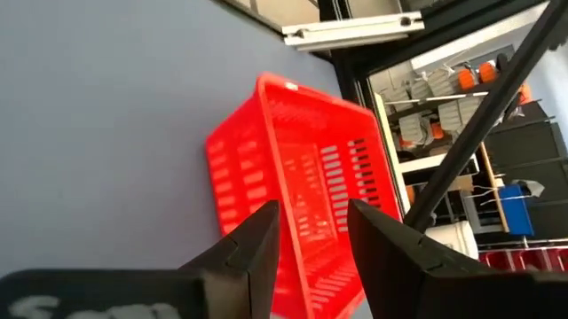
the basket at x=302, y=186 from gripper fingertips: 109 mm
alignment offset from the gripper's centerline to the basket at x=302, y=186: right 2 mm; down 39 mm
